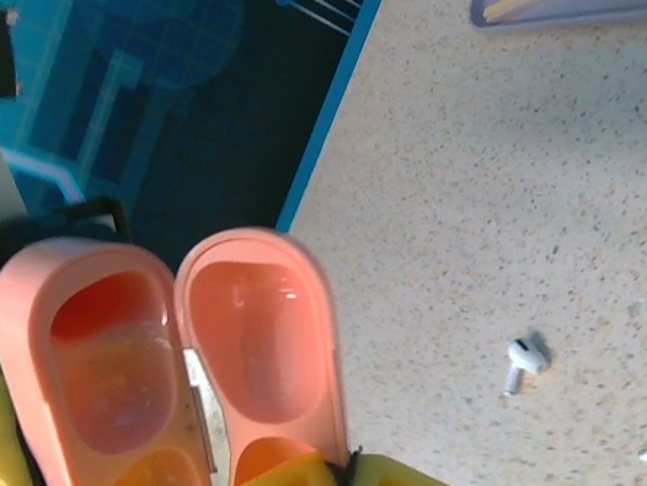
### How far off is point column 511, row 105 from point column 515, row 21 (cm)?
I'd say 6.9 centimeters.

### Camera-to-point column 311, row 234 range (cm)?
Maybe 62.4 centimeters.

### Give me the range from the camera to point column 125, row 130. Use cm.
Point column 125, row 130 sits about 66.6 centimeters away.

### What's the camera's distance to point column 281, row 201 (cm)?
I'd estimate 75.4 centimeters.

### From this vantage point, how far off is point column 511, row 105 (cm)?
Roughly 40.0 centimeters from the viewpoint.

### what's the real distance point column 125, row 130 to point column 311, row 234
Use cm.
The distance is about 25.0 centimeters.

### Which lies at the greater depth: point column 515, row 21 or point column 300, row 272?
Point column 515, row 21 lies farther out.

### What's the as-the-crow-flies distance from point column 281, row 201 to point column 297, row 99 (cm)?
Close to 13.1 centimeters.

